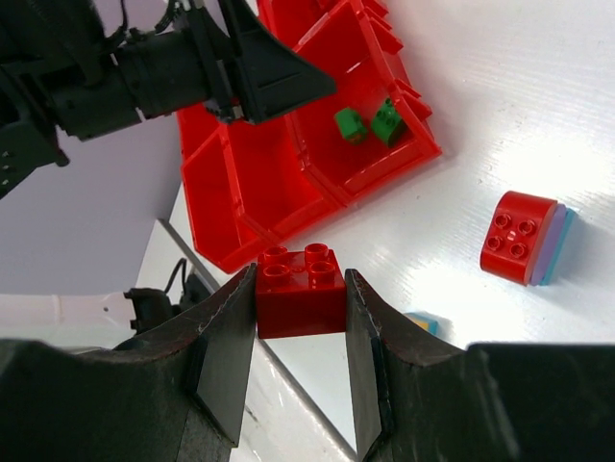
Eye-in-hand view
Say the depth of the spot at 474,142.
357 mm from the camera.
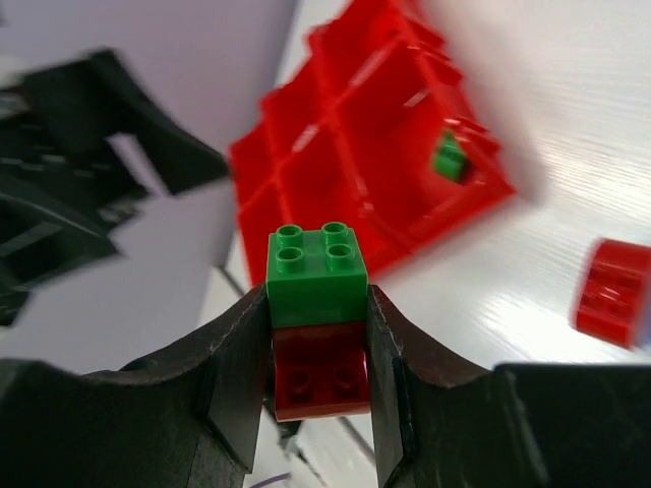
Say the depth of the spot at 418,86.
429 mm from the camera.
